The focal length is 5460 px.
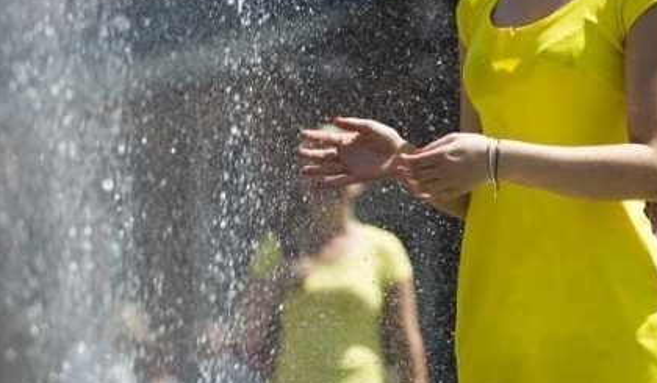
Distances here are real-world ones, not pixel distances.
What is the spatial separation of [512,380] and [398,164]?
36 centimetres

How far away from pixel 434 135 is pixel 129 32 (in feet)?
4.56

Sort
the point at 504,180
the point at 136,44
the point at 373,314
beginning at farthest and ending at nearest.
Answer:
the point at 136,44, the point at 373,314, the point at 504,180

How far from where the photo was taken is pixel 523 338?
6.91 metres

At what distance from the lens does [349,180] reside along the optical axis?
679cm

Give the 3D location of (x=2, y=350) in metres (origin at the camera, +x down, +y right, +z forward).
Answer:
(0.47, -0.97, 16.22)

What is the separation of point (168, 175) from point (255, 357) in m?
1.06

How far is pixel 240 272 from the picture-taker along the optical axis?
34.3 feet

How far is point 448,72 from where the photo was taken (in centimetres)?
1175

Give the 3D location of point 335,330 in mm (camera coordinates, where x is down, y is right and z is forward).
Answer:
(258, 13, 10131)

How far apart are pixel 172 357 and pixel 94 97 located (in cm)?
172

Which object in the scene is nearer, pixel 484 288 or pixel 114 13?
pixel 484 288

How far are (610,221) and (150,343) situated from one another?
452 centimetres

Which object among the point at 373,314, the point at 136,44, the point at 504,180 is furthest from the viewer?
the point at 136,44

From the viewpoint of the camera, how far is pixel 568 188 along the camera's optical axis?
267 inches

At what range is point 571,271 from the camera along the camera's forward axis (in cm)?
689

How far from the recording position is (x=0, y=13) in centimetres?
1503

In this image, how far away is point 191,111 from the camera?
11.2 metres

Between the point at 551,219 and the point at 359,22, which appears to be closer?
the point at 551,219

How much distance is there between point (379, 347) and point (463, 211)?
2.58 metres

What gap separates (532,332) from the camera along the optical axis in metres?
6.90

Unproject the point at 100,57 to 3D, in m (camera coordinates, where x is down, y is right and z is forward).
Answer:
(-0.31, -0.53, 12.73)

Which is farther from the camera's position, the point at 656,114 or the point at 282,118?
the point at 282,118
